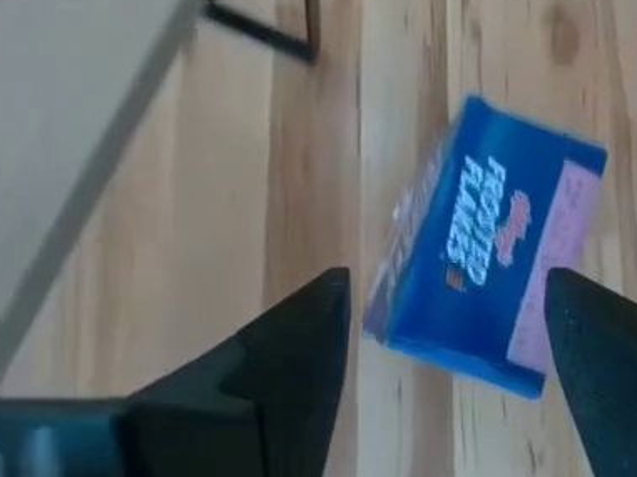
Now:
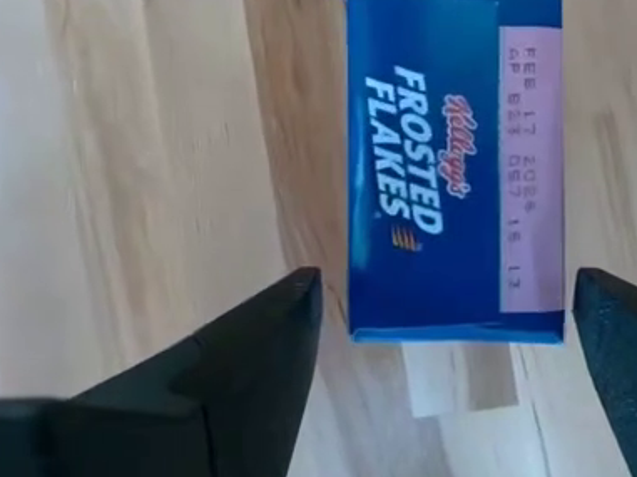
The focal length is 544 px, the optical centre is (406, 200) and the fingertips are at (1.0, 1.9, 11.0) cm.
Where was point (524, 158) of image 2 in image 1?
[553, 257]
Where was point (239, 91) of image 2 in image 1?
[254, 159]
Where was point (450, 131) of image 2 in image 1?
[511, 216]
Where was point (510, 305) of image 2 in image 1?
[513, 355]
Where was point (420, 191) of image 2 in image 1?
[477, 249]
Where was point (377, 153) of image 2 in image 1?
[456, 209]
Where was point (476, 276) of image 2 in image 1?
[496, 326]
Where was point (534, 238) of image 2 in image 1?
[542, 313]
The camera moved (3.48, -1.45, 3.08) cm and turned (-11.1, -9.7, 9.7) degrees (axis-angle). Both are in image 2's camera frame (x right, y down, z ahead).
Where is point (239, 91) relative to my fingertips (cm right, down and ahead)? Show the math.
In image 1: (254, 159)
Lens distortion: small
Corrected for the turn = (254, 159) rotated by (11.1, 9.7, -9.7) degrees = (333, 72)
Disparity in x = 333 - 239 = 94 px
Pixels from centre = 333 - 406 = -73 px
Depth = (focal length × move right - pixels from centre × move ahead) / disparity = (544 × 3.48 - (-73) × 3.08) / 94 = (1893.12 - (-224.84)) / 94 = 2117.96 / 94 = 22.5 cm
Right of the camera = (x - centre x) × depth / focal length = (239 - 406) × 22.5 / 544 = -6.9 cm
Down from the camera = (y - centre y) × depth / focal length = (91 - 200) × 22.5 / 544 = -4.5 cm
Offset = (right, down, depth) - fingertips = (-6.9, -4.5, 22.5) - (1.0, 1.9, 11.0) = (-7.9, -6.4, 11.5) cm
Between the fingers? no
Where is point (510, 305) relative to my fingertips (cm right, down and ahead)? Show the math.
In image 1: (513, 355)
Lens distortion: small
Corrected for the turn = (513, 355) rotated by (11.1, 9.7, -9.7) degrees = (624, 223)
Disparity in x = 624 - 510 = 114 px
Pixels from centre = 624 - 406 = 218 px
Depth = (focal length × move right - pixels from centre × move ahead) / disparity = (544 × 3.48 - 218 × 3.08) / 114 = (1893.12 - 671.44) / 114 = 1221.68 / 114 = 10.7 cm
Right of the camera = (x - centre x) × depth / focal length = (510 - 406) × 10.7 / 544 = 2.0 cm
Down from the camera = (y - centre y) × depth / focal length = (305 - 200) × 10.7 / 544 = 2.1 cm
Offset = (right, down, depth) - fingertips = (2.0, 2.1, 10.7) - (1.0, 1.9, 11.0) = (1.0, 0.2, -0.3) cm
Between the fingers? yes
